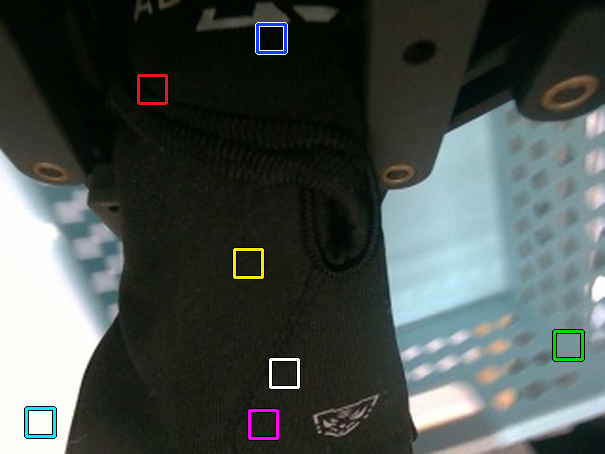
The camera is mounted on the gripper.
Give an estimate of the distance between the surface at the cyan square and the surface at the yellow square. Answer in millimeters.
About 280 millimeters.
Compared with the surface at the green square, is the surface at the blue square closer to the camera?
Yes.
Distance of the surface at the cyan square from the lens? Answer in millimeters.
About 258 millimeters.
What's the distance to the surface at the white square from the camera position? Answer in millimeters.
About 73 millimeters.
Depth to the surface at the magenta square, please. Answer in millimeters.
About 76 millimeters.
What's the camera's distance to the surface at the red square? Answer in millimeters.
About 64 millimeters.
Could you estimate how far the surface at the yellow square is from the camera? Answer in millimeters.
About 68 millimeters.
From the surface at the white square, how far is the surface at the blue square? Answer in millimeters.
About 56 millimeters.
